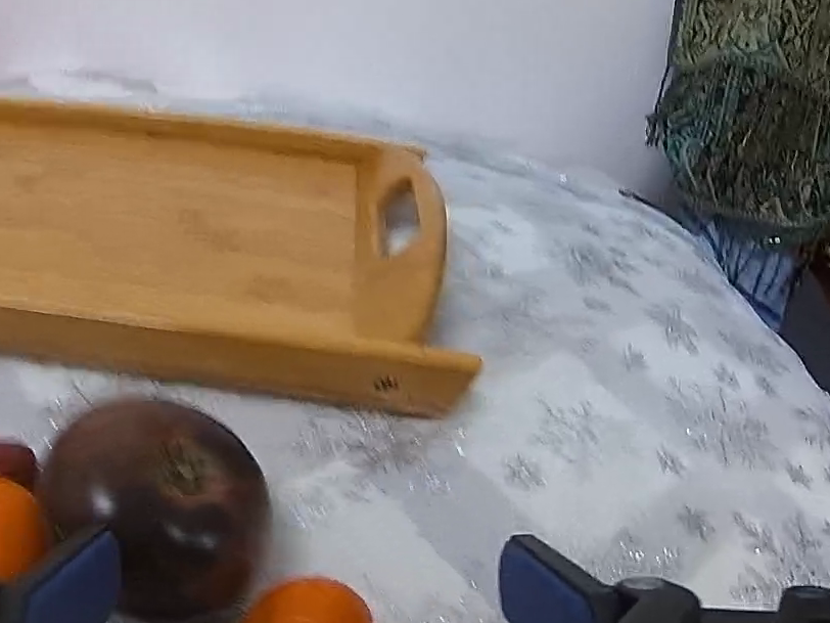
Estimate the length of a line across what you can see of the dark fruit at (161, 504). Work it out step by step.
Real size ≈ 6.4 cm
Edge pixels: (85, 414), (240, 597)
Apparent size = √((240 - 85)² + (597 - 414)²) = 240 px
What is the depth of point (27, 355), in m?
0.28
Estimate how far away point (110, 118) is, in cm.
46.8
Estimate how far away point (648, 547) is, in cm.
24.3
